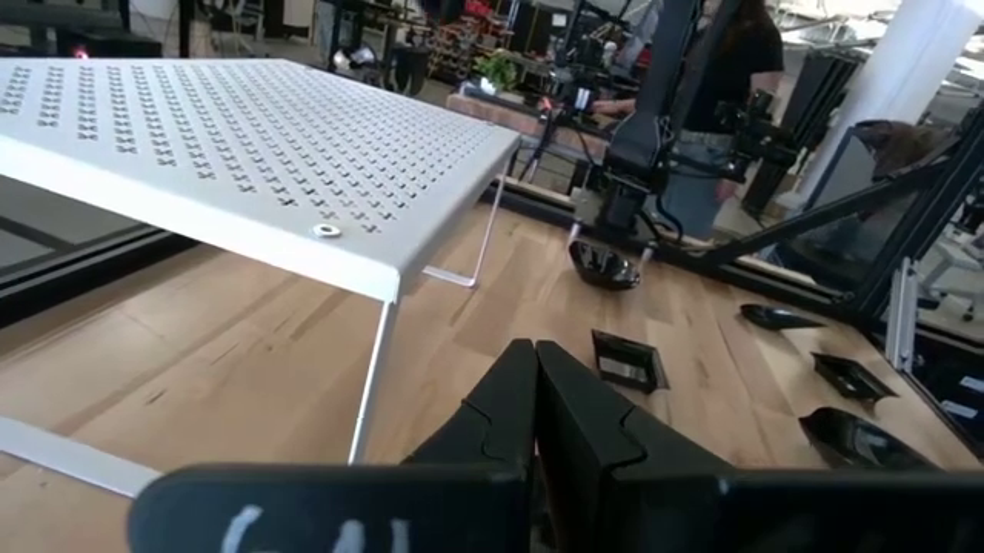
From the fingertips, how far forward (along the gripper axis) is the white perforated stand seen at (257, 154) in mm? Along where the gripper points, the separation between its tips and the white perforated stand seen at (257, 154) is 126 mm.
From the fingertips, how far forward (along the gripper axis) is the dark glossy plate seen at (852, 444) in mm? Along where the gripper points, the separation between its tips and the dark glossy plate seen at (852, 444) is 234 mm.
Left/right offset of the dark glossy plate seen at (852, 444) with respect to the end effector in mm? To be in line with the dark glossy plate seen at (852, 444), the fingertips should slide 277 mm to the right.
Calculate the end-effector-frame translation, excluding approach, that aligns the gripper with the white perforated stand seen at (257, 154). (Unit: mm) To aim the arm at the white perforated stand seen at (257, 154), jog it 115 mm to the left and 34 mm up.
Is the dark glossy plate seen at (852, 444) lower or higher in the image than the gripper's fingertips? In the image, the dark glossy plate seen at (852, 444) appears lower than the gripper's fingertips.
